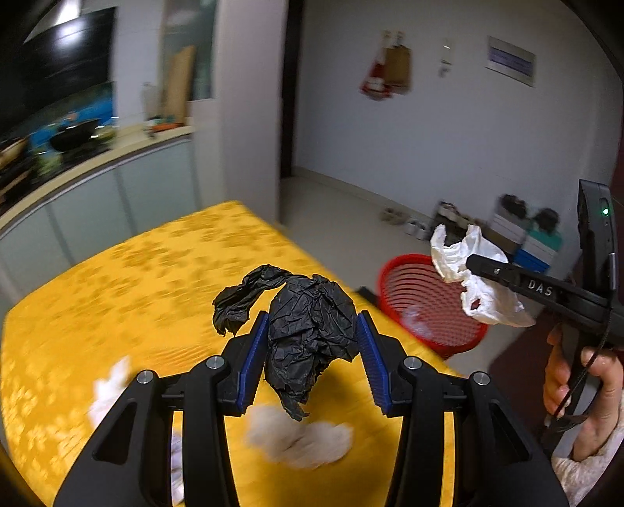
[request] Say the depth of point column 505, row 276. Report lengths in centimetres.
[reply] Approx. 14.5 cm.
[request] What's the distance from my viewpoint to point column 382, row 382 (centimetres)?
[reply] Approx. 6.7 cm.
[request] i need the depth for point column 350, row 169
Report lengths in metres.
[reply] Approx. 2.132 m.
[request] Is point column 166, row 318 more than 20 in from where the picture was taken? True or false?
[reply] False.
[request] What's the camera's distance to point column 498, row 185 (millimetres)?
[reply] Approx. 1312 mm.
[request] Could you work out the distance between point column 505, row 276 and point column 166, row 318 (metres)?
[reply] Approx. 0.371 m.
